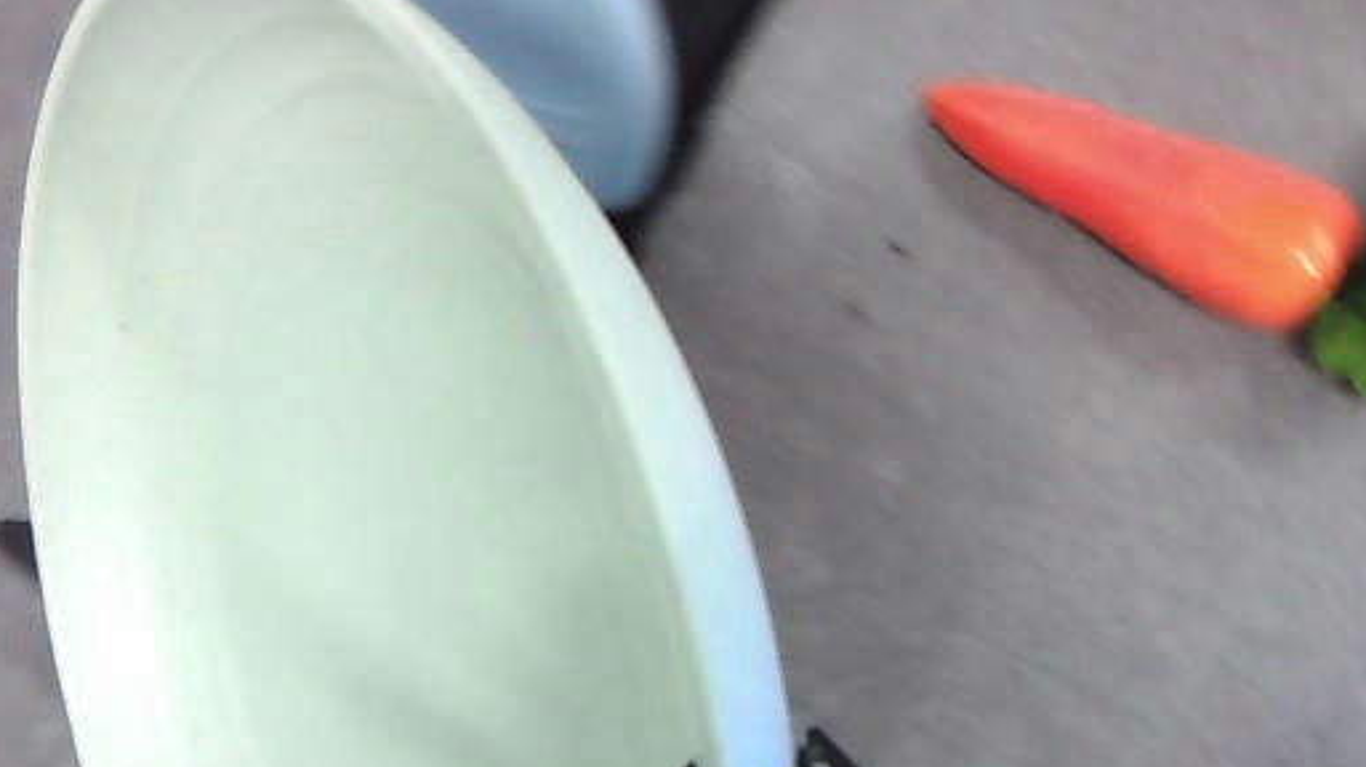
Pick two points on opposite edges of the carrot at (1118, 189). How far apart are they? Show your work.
True size ≈ 13.3 cm
Edges: (936, 121), (1343, 273)
Size in the image = √((1343 - 936)² + (273 - 121)²) = 434 px
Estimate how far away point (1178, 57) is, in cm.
37.5
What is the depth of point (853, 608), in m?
0.38
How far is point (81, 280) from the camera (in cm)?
21.2
